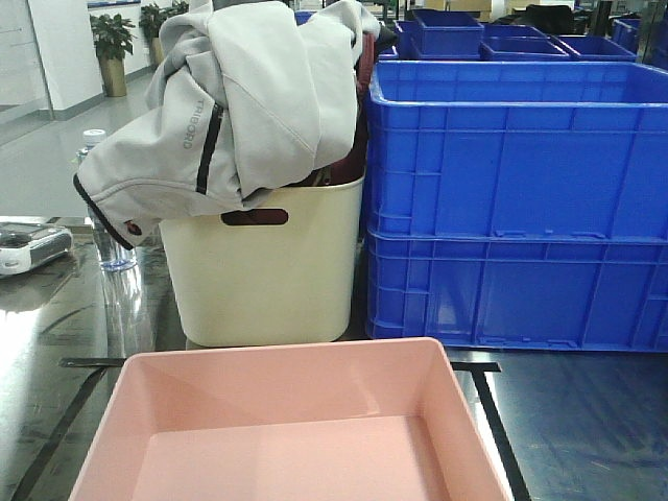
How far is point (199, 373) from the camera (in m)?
0.533
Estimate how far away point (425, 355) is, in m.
0.546
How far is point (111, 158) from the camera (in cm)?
48.7
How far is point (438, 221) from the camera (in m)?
0.605
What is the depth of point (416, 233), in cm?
61.2
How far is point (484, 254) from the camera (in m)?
0.625
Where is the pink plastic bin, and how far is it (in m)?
(391, 415), 0.574 m
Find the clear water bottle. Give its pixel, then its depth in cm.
(116, 256), 86.7 cm
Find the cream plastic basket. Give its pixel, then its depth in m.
(280, 268), 0.626 m
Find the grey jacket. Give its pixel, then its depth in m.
(243, 101), 0.459 m
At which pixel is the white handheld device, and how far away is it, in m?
(25, 246), 0.826 m
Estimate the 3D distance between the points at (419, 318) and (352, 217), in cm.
16.8
